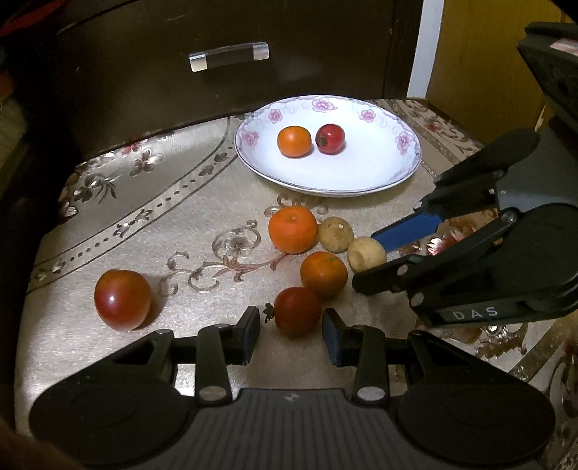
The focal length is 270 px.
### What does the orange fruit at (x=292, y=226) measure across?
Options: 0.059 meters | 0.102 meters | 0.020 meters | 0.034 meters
0.034 meters

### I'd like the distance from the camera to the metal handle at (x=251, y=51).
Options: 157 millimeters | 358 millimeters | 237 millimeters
237 millimeters

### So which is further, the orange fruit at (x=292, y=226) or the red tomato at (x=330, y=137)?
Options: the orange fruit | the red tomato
the red tomato

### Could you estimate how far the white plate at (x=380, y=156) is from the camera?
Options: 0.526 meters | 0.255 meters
0.255 meters

